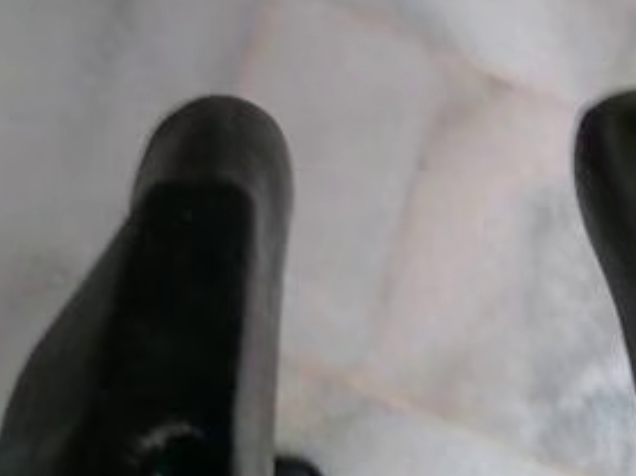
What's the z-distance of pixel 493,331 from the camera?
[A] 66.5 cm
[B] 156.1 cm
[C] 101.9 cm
A

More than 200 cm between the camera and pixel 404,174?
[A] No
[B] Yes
A

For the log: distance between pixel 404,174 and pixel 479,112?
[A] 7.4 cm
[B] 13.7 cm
A

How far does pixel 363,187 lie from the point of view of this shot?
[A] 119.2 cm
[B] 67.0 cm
B

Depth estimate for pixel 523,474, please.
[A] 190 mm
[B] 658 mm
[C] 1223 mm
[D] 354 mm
B

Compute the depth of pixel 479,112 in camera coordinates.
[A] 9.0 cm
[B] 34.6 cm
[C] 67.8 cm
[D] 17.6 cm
C

